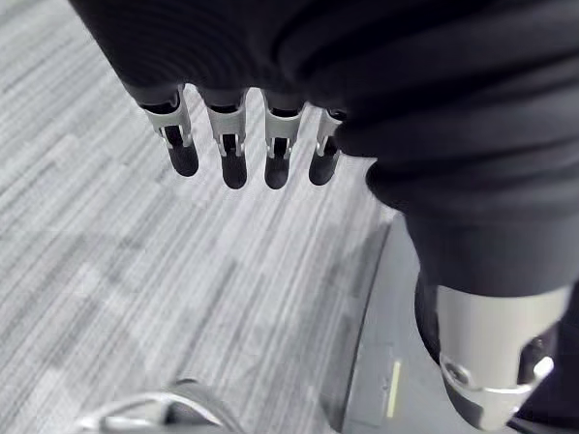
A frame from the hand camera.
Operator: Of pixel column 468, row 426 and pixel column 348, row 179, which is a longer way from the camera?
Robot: pixel column 348, row 179
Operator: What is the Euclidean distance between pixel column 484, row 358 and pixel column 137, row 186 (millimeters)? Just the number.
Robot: 662
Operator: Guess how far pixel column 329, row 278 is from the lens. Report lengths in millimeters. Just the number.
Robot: 688
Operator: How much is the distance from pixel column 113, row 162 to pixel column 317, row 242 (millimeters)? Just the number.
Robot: 477
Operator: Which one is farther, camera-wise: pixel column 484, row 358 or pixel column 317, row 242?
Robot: pixel column 317, row 242
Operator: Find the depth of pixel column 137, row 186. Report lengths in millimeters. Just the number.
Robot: 614
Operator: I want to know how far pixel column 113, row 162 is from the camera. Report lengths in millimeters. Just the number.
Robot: 615
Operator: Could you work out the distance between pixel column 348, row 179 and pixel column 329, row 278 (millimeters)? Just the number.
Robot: 299
